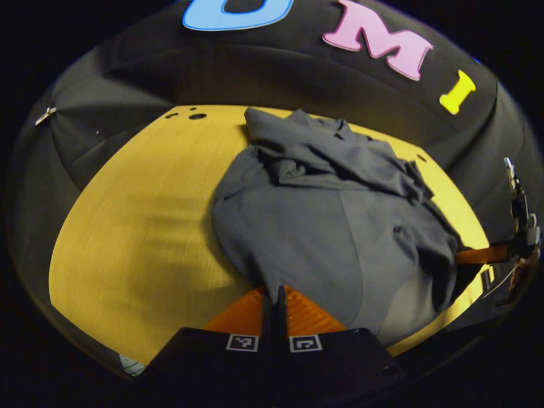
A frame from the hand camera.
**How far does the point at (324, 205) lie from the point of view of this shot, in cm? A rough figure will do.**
27 cm

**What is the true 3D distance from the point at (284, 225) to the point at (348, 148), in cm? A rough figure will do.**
24 cm

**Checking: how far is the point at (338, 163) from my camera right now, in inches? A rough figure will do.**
11 in

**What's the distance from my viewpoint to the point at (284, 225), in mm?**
231 mm

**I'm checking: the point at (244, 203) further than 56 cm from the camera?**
no

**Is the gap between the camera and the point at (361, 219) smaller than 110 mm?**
no

